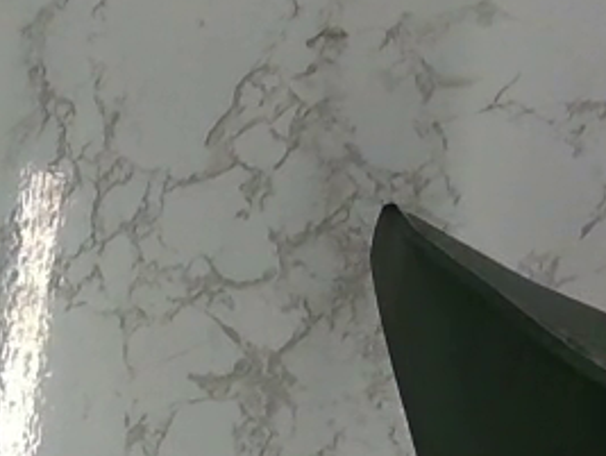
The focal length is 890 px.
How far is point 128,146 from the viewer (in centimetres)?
29.7

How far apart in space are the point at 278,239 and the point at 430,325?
6.56 inches

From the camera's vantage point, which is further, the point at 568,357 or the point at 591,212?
the point at 591,212

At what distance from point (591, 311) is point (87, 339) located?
0.220m

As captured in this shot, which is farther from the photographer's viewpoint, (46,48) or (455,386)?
(46,48)

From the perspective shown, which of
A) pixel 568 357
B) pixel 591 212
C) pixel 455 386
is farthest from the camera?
pixel 591 212

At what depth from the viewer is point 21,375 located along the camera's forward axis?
0.981ft

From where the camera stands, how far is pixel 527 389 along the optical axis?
3.98 inches

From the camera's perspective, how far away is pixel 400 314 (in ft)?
0.473

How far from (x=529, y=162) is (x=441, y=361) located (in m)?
0.178

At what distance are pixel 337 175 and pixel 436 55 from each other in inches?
1.97

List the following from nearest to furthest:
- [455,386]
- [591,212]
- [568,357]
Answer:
[568,357]
[455,386]
[591,212]

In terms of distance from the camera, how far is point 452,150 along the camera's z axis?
0.292 meters

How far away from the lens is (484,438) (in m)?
0.114

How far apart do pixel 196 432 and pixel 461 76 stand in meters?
0.143

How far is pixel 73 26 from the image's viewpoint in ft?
0.975

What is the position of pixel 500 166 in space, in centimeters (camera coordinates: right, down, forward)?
(6.0, -2.0, 29.2)

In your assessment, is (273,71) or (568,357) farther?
(273,71)

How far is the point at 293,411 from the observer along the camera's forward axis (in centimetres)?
29.5

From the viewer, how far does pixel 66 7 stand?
0.297 metres

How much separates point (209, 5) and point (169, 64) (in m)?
0.024

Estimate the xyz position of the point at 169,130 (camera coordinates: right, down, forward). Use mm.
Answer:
(-45, -33, 296)

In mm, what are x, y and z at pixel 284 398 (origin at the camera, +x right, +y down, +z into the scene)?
(-7, 53, 295)
